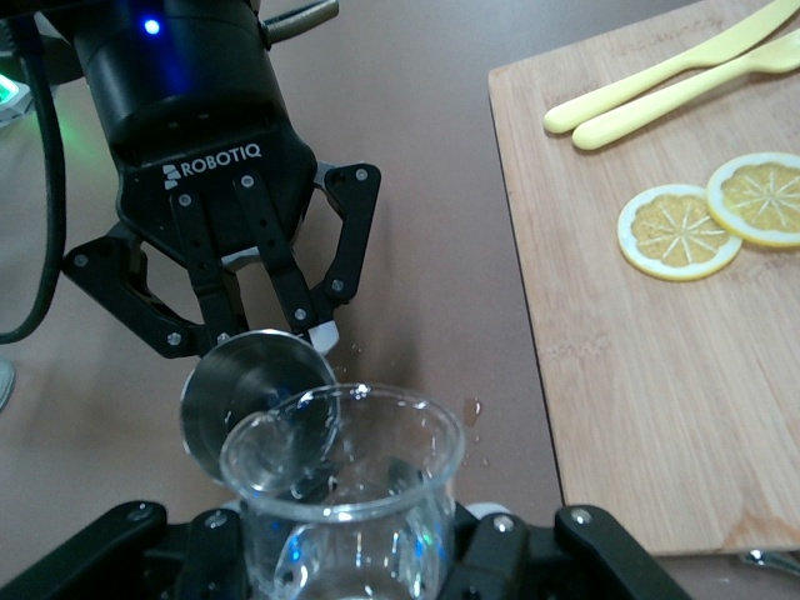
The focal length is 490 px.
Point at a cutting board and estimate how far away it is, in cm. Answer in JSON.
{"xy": [670, 380], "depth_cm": 21.6}
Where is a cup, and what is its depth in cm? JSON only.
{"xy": [343, 471], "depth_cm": 14.0}
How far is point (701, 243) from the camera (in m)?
0.24
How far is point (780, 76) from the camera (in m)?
0.27
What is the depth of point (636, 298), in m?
0.24
